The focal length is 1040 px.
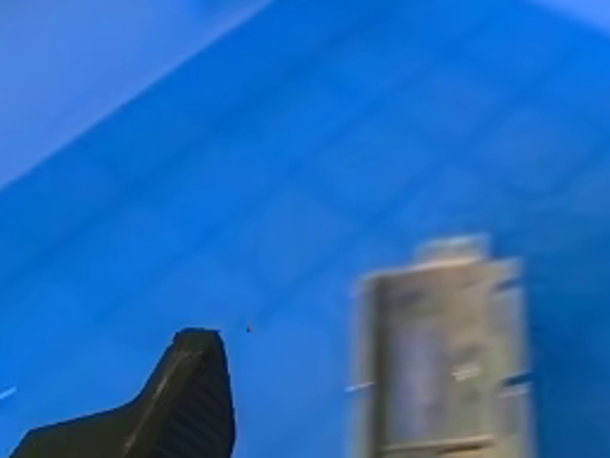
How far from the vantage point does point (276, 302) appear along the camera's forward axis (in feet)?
0.93

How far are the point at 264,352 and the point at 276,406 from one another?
1.8cm

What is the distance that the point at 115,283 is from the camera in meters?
0.30

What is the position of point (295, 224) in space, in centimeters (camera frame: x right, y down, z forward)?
(-0.2, -0.1, 30.1)

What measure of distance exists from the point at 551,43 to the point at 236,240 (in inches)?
4.60

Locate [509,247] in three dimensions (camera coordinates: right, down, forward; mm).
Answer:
(55, 5, 273)

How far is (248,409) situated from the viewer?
26.2 centimetres

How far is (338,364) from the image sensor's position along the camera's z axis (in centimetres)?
26.4

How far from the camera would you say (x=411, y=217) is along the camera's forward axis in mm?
291

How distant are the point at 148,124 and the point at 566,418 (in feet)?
0.58

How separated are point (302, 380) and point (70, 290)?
80 millimetres

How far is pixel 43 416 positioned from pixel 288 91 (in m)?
0.13

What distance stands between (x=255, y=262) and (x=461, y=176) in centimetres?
6.3

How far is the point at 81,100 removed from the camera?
13.69 inches

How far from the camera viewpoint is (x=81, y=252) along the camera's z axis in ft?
1.04

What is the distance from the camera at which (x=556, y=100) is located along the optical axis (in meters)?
0.31

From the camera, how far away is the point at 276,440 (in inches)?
10.00

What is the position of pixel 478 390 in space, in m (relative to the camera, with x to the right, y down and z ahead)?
(0.038, 0.035, 0.221)
